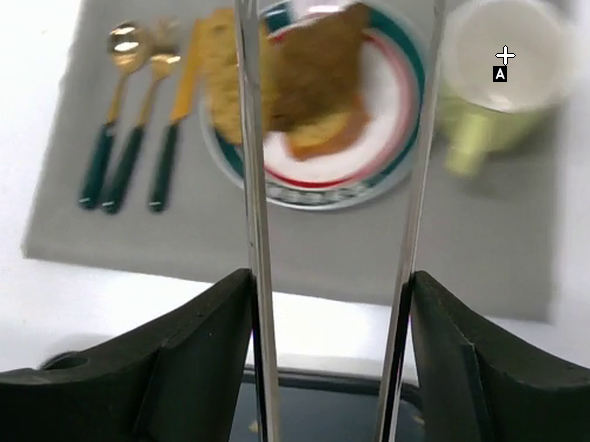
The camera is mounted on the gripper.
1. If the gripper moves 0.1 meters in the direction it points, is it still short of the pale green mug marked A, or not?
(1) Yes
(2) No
(1) Yes
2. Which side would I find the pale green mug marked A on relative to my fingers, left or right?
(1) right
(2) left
(1) right
